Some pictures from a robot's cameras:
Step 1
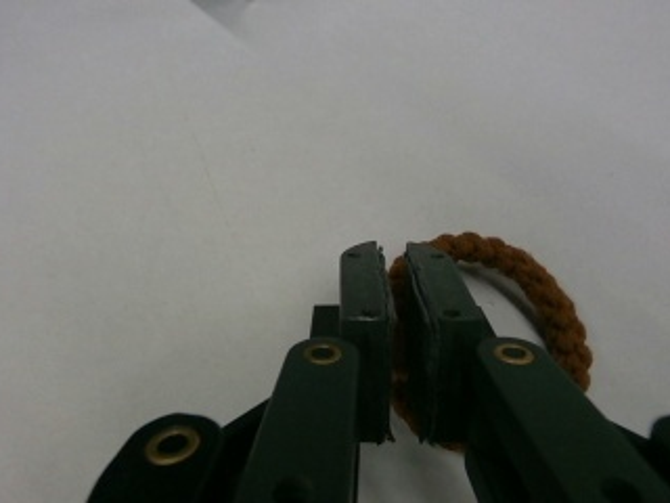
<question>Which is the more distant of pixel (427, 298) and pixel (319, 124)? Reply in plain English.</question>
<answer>Probably pixel (319, 124).</answer>
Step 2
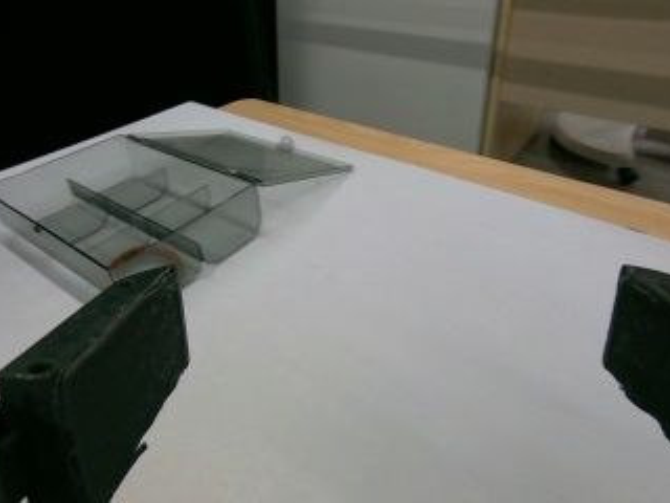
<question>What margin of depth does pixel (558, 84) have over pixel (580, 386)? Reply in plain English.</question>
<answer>My estimate is 101.4 cm.</answer>
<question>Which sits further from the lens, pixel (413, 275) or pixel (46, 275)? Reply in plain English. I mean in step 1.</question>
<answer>Pixel (46, 275), it's more distant.</answer>
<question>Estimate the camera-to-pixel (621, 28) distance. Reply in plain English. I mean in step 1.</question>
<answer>16.5 cm from the camera.</answer>
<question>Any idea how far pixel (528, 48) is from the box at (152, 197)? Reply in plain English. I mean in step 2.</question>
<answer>About 120.9 cm, straight-line.</answer>
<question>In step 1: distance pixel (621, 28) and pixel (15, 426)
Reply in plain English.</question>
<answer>approx 22.7 cm</answer>
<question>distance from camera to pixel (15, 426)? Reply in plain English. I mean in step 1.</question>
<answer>Its depth is about 10.9 cm.</answer>
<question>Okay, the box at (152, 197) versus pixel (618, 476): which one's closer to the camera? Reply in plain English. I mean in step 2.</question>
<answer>Pixel (618, 476), it seems.</answer>
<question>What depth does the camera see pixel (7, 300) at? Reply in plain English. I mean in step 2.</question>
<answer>The camera is 31.9 cm from pixel (7, 300).</answer>
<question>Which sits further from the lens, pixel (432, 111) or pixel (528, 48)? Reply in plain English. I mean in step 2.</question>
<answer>Pixel (432, 111).</answer>
